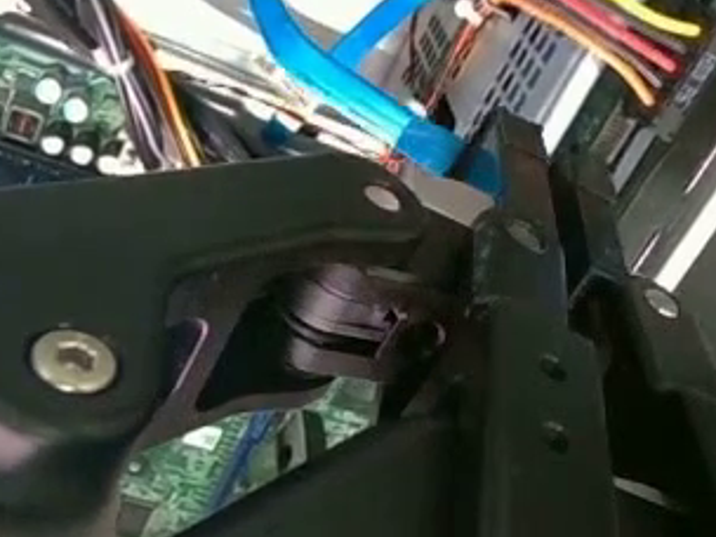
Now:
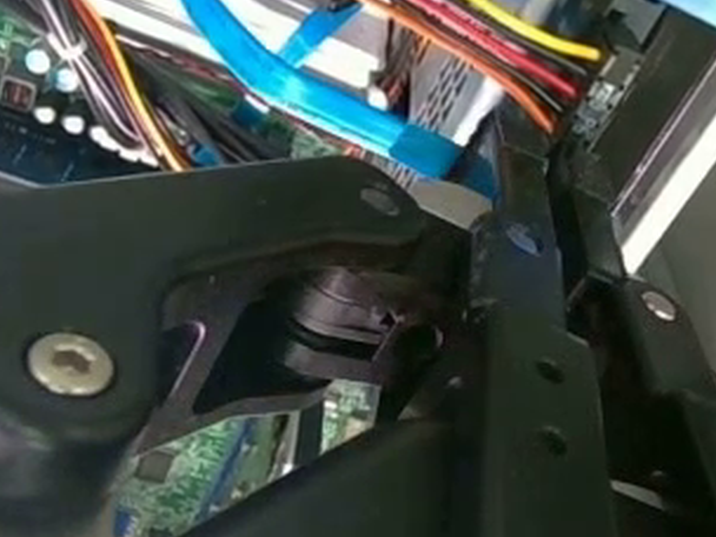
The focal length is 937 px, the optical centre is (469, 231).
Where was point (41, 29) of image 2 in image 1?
[82, 48]
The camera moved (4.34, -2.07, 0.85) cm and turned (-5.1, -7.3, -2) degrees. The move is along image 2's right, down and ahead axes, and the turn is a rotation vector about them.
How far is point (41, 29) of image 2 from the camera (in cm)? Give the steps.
Same point in image 1: (82, 48)
Lens distortion: small
Without the rotation = (82, 48) rotated by (5.1, 7.3, 2) degrees = (217, -42)
Parallax in x = 217 - 41 = 176 px
Pixels from centre = 217 - 469 = -252 px
Depth = (focal length × move right - pixels from centre × move ahead) / parallax = (937 × 4.34 - (-252) × 0.85) / 176 = (4066.58 - (-214.2)) / 176 = 4280.78 / 176 = 24.3 cm
